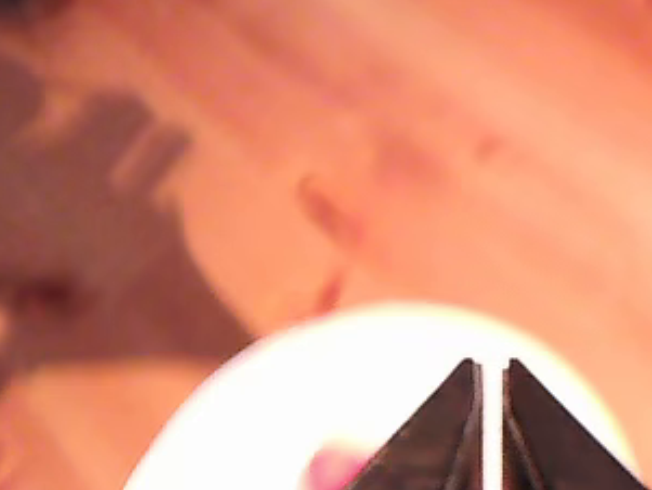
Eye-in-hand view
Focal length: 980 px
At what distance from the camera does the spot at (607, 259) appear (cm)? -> 45 cm
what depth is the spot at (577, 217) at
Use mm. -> 469 mm
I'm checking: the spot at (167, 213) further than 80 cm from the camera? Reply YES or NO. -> NO
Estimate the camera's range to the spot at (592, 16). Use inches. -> 22 in
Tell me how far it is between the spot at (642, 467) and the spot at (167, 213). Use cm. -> 26 cm
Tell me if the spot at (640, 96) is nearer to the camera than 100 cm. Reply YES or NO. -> YES
